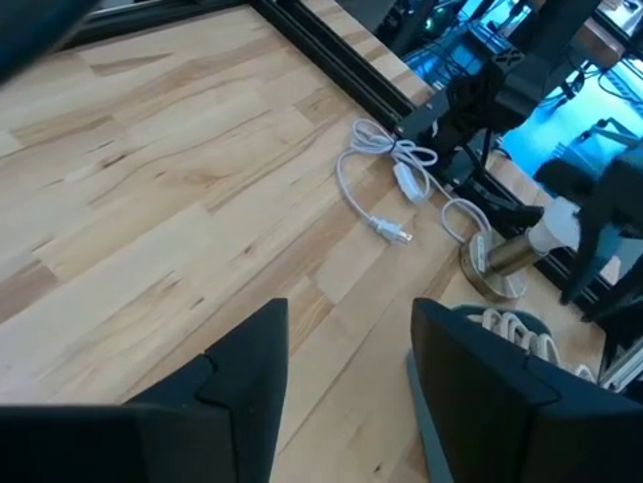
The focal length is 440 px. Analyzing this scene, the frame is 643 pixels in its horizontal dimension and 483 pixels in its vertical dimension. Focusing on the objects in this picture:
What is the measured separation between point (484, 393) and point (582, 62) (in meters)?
1.86

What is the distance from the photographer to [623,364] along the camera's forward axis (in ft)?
1.82

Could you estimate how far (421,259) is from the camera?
1.766 ft

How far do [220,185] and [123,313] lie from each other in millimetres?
172

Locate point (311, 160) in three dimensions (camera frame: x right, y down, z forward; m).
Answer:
(-0.013, -0.101, 0.545)

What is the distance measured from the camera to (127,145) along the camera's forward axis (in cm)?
44.0

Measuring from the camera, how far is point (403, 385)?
1.423 ft

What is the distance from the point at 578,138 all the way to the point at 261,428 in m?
3.54

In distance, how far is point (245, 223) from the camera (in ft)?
1.49

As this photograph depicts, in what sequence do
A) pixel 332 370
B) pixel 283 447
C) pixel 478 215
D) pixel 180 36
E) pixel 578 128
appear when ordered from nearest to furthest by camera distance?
pixel 283 447
pixel 332 370
pixel 180 36
pixel 478 215
pixel 578 128

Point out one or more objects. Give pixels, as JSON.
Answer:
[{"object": "loose white cable", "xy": [410, 183]}]

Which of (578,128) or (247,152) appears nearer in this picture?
(247,152)

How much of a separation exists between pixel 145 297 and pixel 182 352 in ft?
0.19

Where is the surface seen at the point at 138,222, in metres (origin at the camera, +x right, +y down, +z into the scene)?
(-0.171, -0.018, 0.402)

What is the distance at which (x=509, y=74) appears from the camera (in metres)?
0.51

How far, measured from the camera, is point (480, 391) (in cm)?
7.2

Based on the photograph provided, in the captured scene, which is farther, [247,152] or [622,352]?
[622,352]

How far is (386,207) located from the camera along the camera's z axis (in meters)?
0.56
